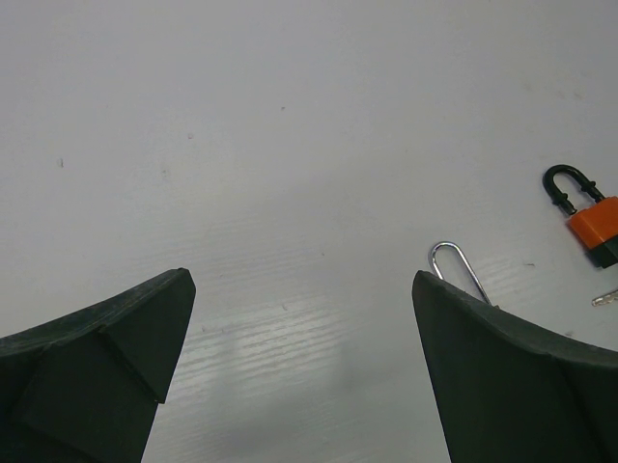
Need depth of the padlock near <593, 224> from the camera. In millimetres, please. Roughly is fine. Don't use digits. Two hundred sixty-nine millimetres.
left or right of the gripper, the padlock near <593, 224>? Right.
